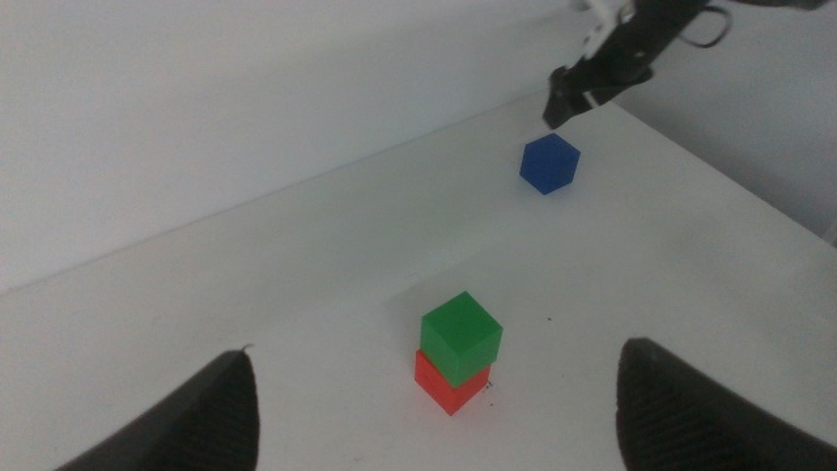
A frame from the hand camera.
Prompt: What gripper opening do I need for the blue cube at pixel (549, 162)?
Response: 0.072 metres.

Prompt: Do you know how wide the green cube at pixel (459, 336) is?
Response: 0.065 metres.

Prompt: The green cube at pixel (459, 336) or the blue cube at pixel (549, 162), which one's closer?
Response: The green cube.

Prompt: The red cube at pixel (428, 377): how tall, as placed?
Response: 0.044 metres.

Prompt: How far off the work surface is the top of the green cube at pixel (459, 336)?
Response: 0.101 metres.

